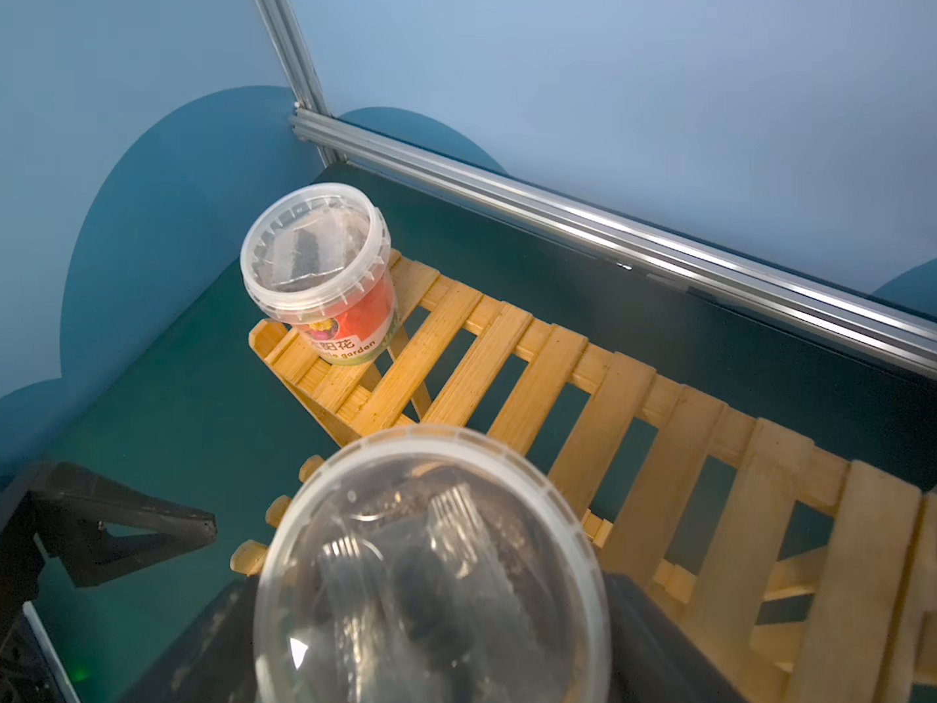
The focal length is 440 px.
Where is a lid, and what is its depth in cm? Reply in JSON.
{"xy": [432, 633], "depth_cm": 8.2}
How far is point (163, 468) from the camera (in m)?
0.57
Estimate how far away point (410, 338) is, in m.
0.26
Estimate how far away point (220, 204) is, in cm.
71.3
